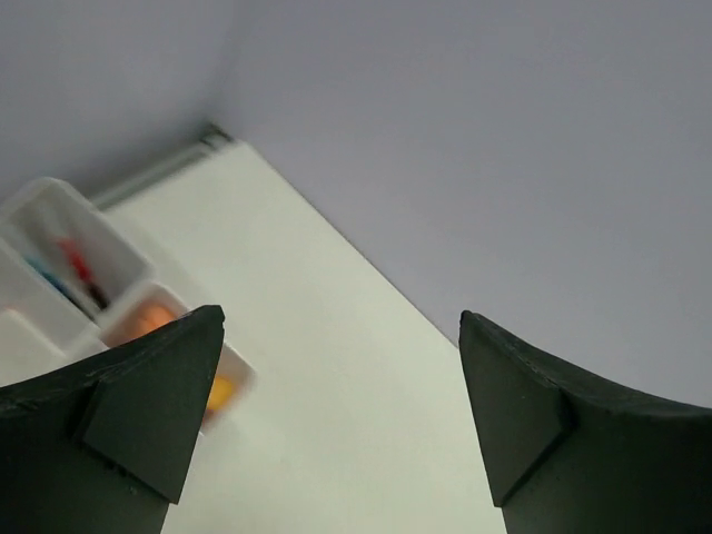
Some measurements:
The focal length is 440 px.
Tell me the distance from the camera to pixel <482, 432>.
=> 12.3 cm
Would pixel <282, 433> be farther from the viewpoint than the divided box at <50, 195>?
=> yes
Would you say pixel <678, 174> lies more than 50 cm from where the camera is?
=> no
I'd like the distance from the camera to pixel <415, 164>.
=> 45.8 cm
